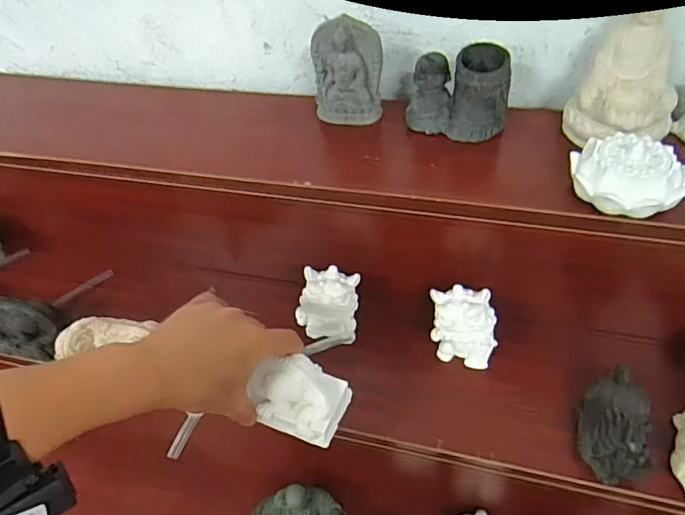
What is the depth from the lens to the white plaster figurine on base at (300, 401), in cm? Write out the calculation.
Edges: (252, 374), (342, 419)
Actual size parallel to the image plane ≈ 9.8 cm
Size in the image = sqrt((342 - 252)^2 + (419 - 374)^2) = 101 px
Focal length ≈ 500 px
Depth = focal length * actual size / size in the image = 500 * 9.8 / 101 = 48.5 cm
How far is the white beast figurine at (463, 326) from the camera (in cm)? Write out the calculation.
Edges: (465, 287), (465, 366)
Actual size parallel to the image plane ≈ 9.4 cm
Size in the image = 366 - 287 = 79 px
Depth = focal length * actual size / size in the image = 500 * 9.4 / 79 = 59.5 cm
